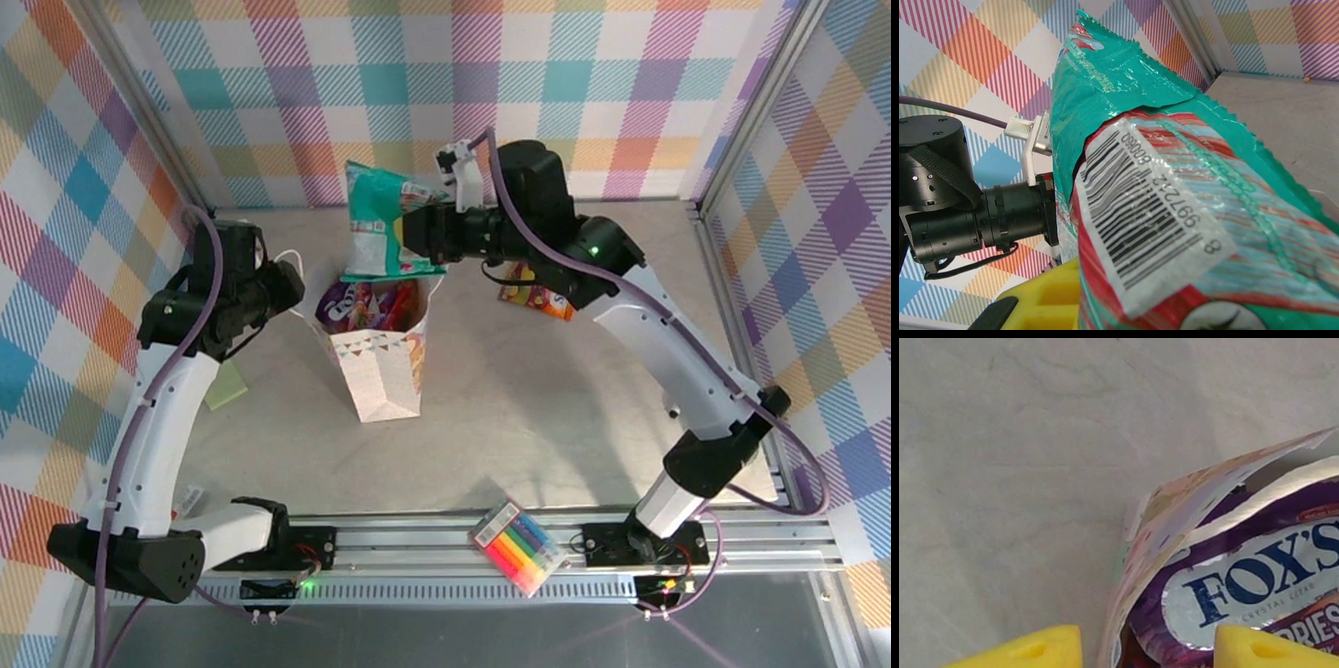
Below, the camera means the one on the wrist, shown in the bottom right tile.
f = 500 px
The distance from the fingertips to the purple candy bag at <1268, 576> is 120 mm.
